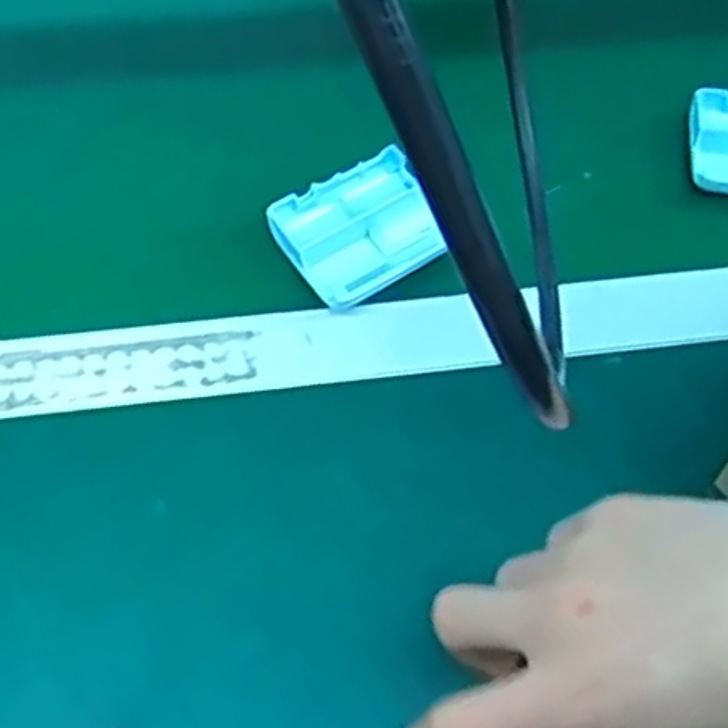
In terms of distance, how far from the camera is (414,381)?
1.553 feet

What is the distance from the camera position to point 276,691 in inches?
17.68

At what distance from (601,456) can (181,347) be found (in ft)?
0.649

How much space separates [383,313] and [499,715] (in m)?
0.203

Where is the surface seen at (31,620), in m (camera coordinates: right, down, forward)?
(-0.135, 0.102, 0.434)

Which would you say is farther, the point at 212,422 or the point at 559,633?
the point at 212,422

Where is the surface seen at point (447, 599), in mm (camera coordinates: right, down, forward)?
(30, 82, 382)

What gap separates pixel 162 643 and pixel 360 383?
13.8 centimetres

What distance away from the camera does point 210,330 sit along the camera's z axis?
49.1 cm

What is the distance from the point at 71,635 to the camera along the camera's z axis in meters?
0.439

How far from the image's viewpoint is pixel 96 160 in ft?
2.127

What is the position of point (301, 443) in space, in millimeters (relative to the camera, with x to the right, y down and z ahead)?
(-29, 34, 474)

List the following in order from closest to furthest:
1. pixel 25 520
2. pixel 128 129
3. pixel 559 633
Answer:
pixel 559 633
pixel 25 520
pixel 128 129

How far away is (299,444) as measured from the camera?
47.4 cm

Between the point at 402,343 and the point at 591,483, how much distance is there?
0.105m

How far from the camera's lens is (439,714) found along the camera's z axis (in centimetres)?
35.6

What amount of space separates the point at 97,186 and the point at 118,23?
10.5 cm

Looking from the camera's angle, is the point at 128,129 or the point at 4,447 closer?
the point at 4,447

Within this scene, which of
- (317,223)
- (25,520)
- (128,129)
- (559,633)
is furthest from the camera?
(128,129)

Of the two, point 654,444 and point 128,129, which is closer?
point 654,444

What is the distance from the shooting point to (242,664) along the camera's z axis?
45.1 cm

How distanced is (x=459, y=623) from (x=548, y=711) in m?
0.043

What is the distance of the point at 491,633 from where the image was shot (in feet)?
1.200
